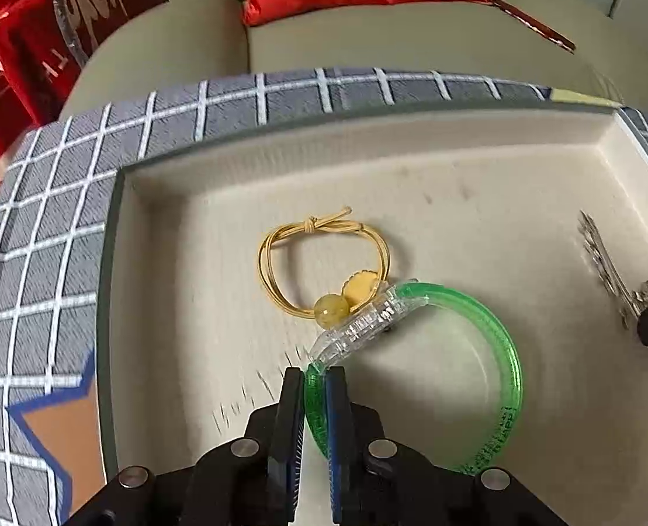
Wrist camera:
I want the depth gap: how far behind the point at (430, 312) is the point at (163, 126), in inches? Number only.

2.7

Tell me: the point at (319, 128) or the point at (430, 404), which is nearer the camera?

point at (430, 404)

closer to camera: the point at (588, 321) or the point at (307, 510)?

point at (307, 510)

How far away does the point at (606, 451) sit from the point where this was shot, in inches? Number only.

4.1

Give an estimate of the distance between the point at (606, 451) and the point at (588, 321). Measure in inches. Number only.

2.4

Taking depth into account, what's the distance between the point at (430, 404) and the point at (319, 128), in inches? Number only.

4.8

